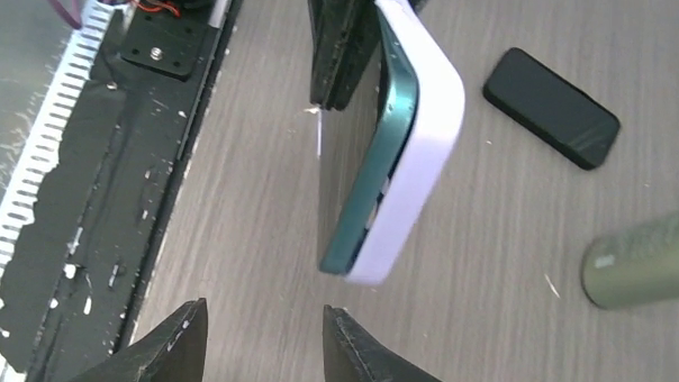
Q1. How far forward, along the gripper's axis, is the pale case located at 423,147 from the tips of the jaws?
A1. 0.7 inches

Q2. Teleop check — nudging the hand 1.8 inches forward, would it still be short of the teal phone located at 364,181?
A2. nope

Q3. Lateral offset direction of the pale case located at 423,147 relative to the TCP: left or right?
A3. right

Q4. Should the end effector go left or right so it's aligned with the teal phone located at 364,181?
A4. right

